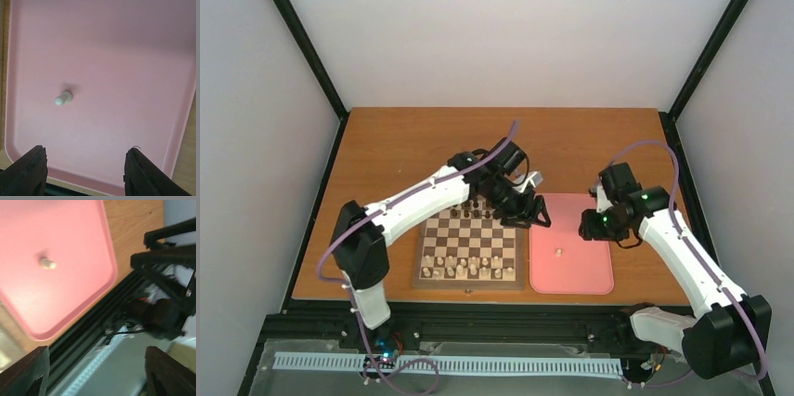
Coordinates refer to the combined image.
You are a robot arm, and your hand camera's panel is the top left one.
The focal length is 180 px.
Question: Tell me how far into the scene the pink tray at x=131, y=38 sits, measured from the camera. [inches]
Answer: It's roughly 8.0 inches from the lens.

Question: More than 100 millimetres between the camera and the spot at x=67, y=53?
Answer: Yes

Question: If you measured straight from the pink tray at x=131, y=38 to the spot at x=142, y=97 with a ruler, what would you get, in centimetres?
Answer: It comes to 6.8 centimetres.

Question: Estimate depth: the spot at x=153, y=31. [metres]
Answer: Estimated at 0.197 metres.

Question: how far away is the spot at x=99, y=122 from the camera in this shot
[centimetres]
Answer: It's 22.9 centimetres away.

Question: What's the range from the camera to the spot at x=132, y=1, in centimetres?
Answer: Estimated at 19.5 centimetres.

